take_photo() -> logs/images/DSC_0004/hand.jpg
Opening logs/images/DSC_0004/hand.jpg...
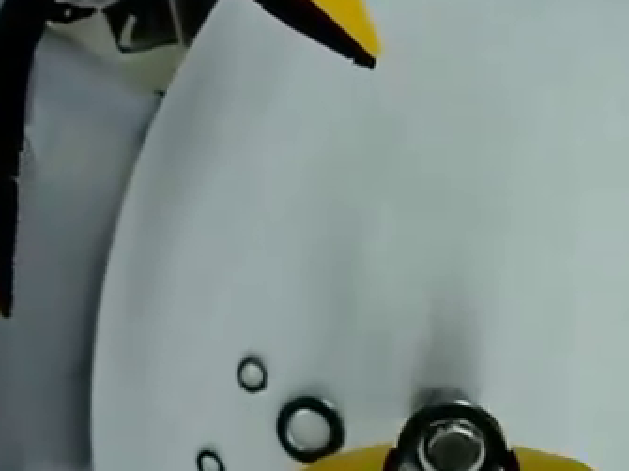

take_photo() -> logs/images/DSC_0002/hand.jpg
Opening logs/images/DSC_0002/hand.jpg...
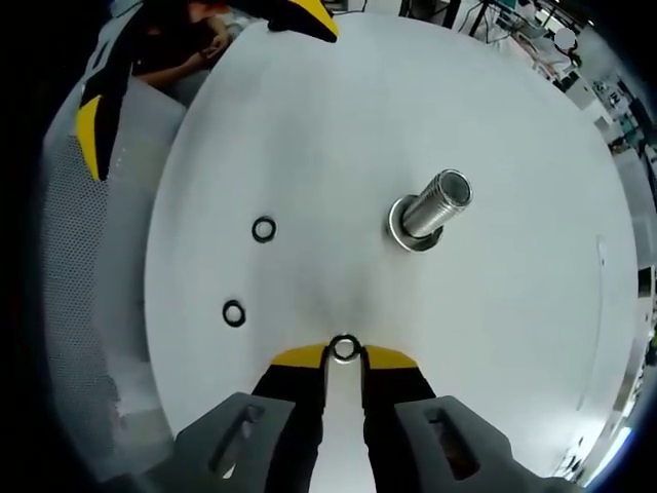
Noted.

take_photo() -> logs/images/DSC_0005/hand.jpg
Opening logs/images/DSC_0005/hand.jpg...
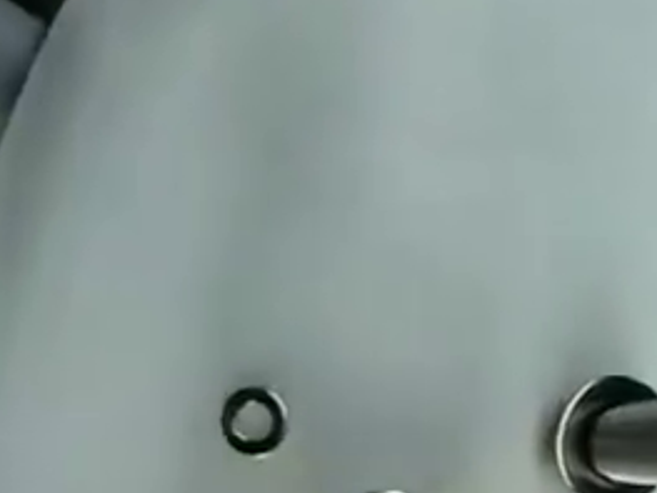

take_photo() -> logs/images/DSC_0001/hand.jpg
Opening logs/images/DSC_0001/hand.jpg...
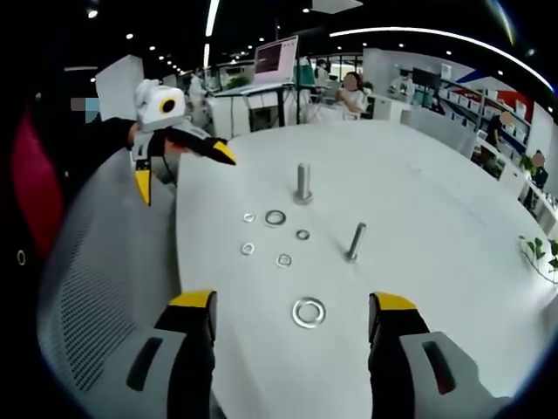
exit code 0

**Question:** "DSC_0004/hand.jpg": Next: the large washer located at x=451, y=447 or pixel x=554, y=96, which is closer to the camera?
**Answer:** It's the large washer located at x=451, y=447.

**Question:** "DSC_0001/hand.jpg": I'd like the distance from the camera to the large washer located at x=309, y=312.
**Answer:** It's 18 cm away.

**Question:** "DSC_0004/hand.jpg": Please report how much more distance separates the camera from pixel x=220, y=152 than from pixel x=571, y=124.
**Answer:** Something like 5 cm.

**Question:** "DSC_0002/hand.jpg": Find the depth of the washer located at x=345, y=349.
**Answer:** I'd estimate 13 cm.

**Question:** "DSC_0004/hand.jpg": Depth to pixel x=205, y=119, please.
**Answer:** It's roughly 25 cm from the lens.

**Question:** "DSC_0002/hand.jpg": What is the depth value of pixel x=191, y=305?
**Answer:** Somewhere near 14 cm.

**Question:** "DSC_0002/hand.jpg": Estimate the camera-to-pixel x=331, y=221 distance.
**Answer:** The depth is 14 cm.

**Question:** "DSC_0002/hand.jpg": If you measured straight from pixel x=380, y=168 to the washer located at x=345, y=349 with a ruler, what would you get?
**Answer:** Best guess: 13 cm.

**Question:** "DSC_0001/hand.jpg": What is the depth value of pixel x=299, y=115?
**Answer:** 185 cm or so.

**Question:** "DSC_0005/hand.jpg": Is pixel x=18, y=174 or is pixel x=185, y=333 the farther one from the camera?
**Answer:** Pixel x=18, y=174, by depth.

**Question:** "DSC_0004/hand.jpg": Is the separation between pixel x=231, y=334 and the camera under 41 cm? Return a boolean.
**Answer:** true

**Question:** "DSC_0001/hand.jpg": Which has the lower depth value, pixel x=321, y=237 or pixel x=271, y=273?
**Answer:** The nearer one is pixel x=271, y=273.

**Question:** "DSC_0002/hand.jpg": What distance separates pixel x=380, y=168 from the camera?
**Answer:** The camera is 15 cm from pixel x=380, y=168.

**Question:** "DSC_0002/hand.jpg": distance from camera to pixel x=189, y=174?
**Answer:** I'd estimate 15 cm.

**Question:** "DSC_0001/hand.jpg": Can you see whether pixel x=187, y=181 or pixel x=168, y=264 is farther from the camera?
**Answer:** I'd go with pixel x=187, y=181.

